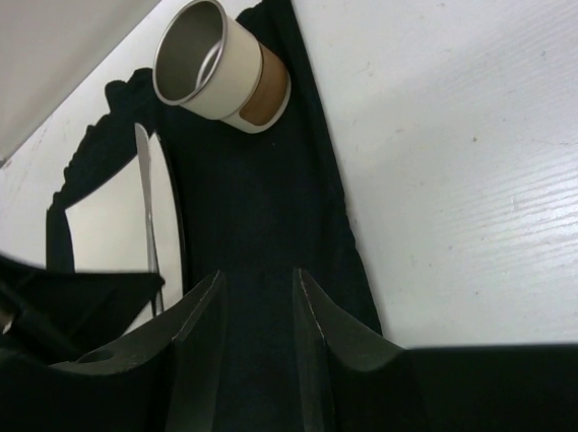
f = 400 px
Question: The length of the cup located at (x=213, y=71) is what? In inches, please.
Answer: 4.0 in

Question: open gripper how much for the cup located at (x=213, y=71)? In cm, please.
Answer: 6.7 cm

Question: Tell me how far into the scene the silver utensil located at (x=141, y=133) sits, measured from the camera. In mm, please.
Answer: 396 mm

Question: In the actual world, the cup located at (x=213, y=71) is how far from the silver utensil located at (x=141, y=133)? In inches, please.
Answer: 6.6 in

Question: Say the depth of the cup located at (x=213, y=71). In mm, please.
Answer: 256 mm

